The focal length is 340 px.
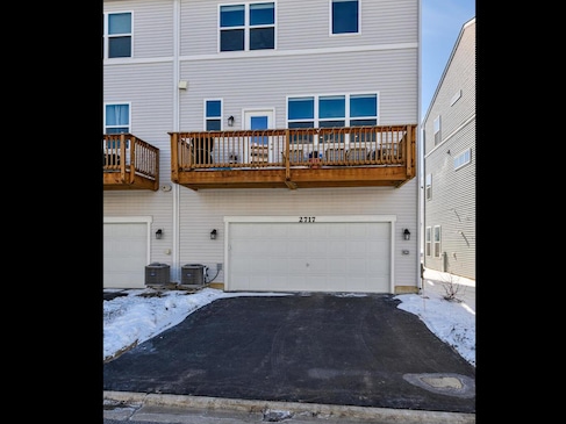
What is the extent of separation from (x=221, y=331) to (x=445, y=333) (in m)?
3.31

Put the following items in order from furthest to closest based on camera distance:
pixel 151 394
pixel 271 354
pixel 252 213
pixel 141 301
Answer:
pixel 252 213 > pixel 141 301 > pixel 271 354 > pixel 151 394

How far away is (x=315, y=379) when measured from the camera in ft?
12.0

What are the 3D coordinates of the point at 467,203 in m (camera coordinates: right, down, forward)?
(6.21, -0.29, 11.42)

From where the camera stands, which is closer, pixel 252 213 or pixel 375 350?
pixel 375 350

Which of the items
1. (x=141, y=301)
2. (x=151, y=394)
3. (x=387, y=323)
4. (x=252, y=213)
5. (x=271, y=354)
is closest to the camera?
(x=151, y=394)

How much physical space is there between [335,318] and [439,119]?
11.8 meters

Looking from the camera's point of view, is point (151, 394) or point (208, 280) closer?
point (151, 394)

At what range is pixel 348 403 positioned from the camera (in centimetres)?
316

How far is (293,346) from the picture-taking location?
468cm

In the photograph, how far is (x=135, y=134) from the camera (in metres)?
8.83

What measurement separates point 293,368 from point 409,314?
322 centimetres

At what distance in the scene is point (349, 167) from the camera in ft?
23.5

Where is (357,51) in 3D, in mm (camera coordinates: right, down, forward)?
(1801, -3888, 8003)

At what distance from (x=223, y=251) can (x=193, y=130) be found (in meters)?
3.15

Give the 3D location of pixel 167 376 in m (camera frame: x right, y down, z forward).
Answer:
(-1.21, 1.73, 3.78)

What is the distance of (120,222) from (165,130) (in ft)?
8.57

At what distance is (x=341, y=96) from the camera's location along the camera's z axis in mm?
8126

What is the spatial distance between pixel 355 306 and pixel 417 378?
328cm

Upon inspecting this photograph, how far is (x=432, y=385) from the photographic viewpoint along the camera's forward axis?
350cm

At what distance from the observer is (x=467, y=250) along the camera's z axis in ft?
37.5

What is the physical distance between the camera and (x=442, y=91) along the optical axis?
14.1m

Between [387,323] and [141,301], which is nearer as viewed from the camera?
[387,323]
